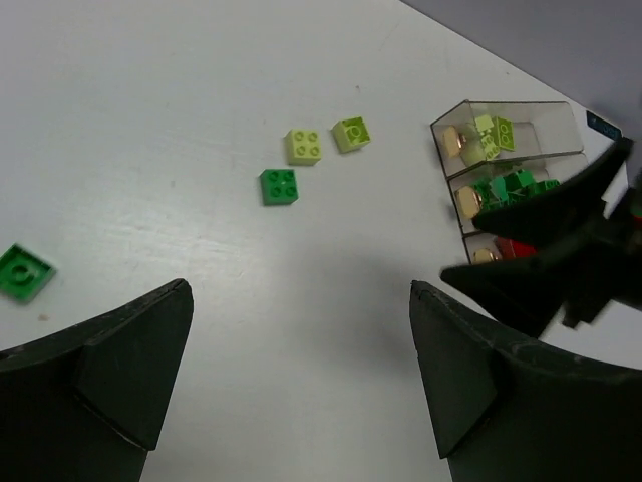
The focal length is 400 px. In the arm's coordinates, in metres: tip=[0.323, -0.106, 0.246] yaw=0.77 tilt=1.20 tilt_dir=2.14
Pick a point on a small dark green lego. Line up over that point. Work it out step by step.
Small dark green lego: at (279, 190)
Where the gripper would land: (188, 324)
Gap right in the picture: about 0.072 m
Gap up in the picture: about 0.131 m
Picture right, in the arm's axes = (cos(yaw), sin(yaw)) = (cos(0.77), sin(0.77)) = (0.718, 0.696)
Picture up, in the arm's axes = (-sin(yaw), cos(yaw)) = (-0.696, 0.718)
Move = gap right * picture right + gap up * picture up = 0.072 * (0.718, 0.696) + 0.131 * (-0.696, 0.718) = (-0.039, 0.144) m
New position = tip + move = (0.323, -0.106) + (-0.039, 0.144) = (0.284, 0.038) m
Length of the move = sqrt((-0.039)^2 + 0.144^2) = 0.149 m
Lined up before the move (within 0.02 m)? 0.149 >= 0.02, so no
